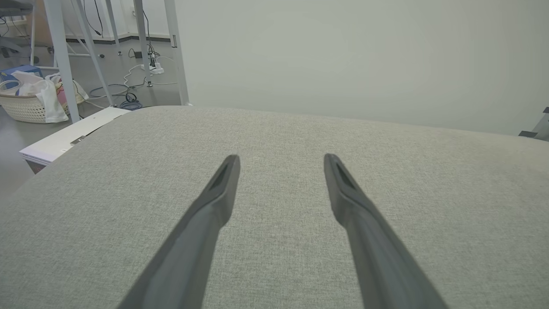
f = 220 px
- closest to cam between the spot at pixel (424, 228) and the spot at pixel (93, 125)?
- the spot at pixel (424, 228)
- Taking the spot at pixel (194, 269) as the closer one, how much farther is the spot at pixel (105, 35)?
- 232.2 centimeters
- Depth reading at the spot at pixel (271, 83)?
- 65.8 centimeters
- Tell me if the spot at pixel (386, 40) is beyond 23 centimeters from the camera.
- yes
